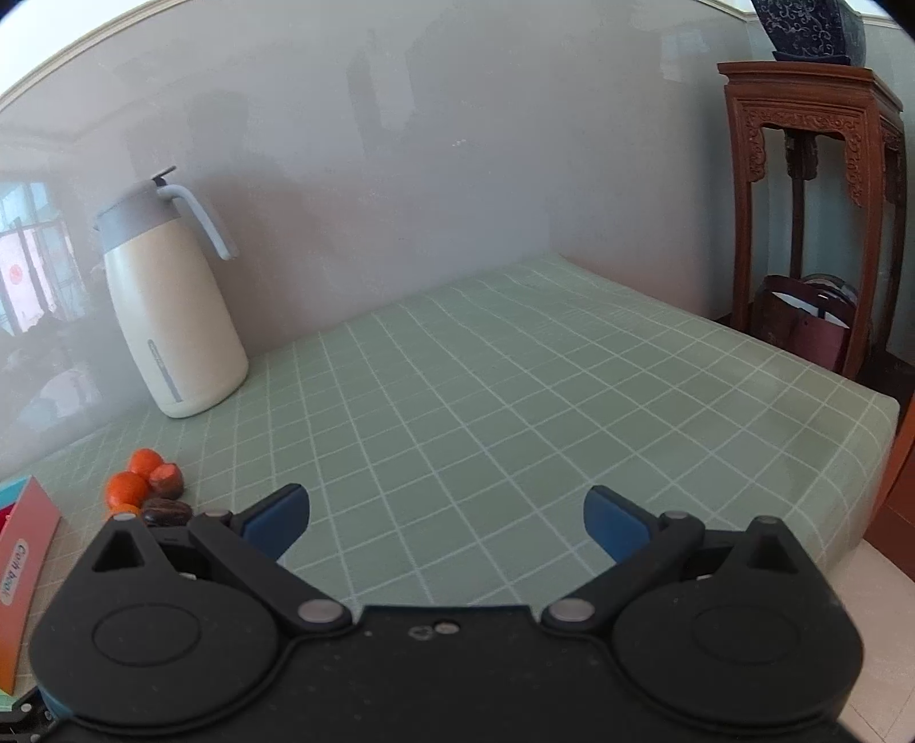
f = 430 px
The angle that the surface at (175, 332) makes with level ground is 85°.
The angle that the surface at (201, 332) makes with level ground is 89°.
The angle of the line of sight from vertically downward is 61°.
